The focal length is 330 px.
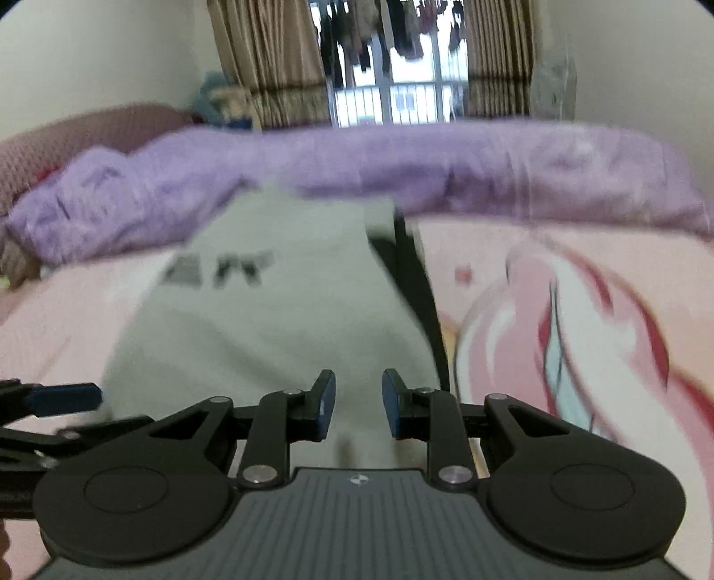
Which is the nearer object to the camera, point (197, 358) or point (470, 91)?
point (197, 358)

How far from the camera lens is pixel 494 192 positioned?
444 mm

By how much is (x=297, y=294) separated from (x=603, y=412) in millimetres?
248

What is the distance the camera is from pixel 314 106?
2058mm

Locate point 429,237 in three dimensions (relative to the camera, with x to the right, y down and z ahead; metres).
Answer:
(0.090, -0.082, 0.420)

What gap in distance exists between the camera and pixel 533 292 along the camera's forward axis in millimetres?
304

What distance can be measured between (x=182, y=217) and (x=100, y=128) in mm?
1357

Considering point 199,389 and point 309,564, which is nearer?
point 309,564

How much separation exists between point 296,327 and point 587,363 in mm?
229

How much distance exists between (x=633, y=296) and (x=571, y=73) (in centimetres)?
225.4

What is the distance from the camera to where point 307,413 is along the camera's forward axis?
9.0 centimetres

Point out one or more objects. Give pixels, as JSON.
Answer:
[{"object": "bright window", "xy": [393, 67]}]

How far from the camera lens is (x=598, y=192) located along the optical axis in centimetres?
39.0

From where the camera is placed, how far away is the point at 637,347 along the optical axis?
218 millimetres

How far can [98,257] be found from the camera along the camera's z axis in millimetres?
530

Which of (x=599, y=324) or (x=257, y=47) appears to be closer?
(x=599, y=324)

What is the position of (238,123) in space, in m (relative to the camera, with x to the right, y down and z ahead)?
(-0.861, -1.261, 2.012)

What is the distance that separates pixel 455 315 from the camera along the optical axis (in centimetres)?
29.2
